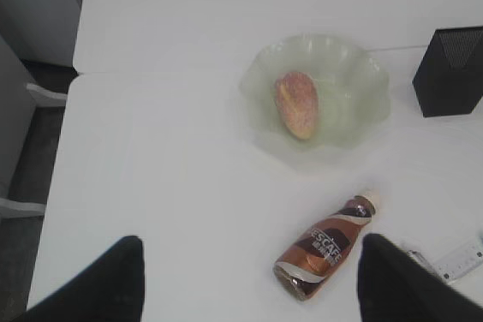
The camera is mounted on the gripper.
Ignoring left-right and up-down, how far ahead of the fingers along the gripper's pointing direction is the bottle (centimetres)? 32.0 centimeters from the fingertips.
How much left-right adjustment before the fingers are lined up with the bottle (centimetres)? It comes to 8.7 centimeters to the right.
